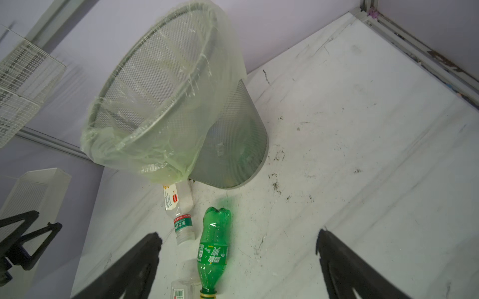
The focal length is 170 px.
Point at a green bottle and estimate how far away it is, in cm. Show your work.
Location: (217, 219)
Edges: (198, 251), (227, 255)
Size in pixels = sqrt((227 - 198)^2 + (255 - 251)^2) = 29 px
Actual size: about 5.7 cm
Depth = focal length * actual size / size in pixels = 170 * 5.7 / 29 = 33.4 cm
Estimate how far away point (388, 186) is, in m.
0.29
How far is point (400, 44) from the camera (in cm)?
39.2
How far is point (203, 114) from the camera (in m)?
0.21
